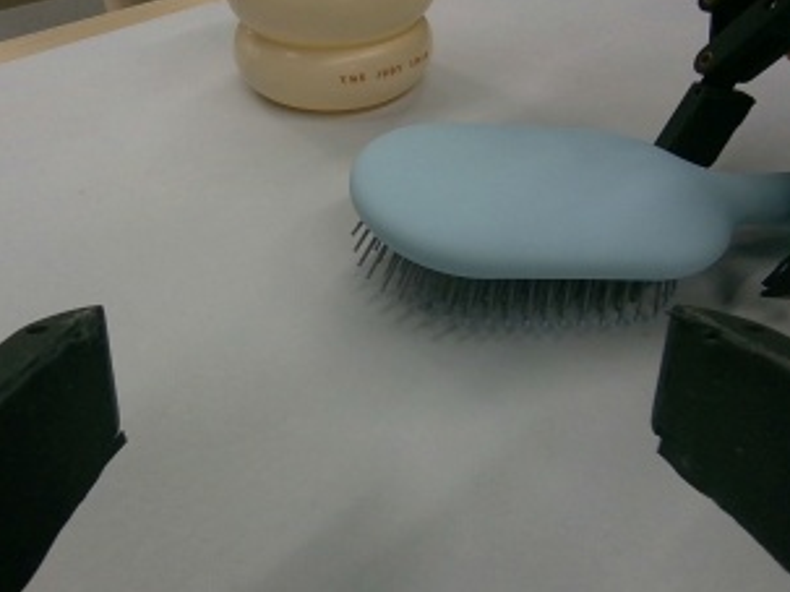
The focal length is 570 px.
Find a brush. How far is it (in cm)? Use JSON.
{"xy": [541, 225], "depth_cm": 16.6}
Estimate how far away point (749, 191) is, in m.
0.182
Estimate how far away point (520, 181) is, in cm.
17.9
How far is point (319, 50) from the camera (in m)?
0.258
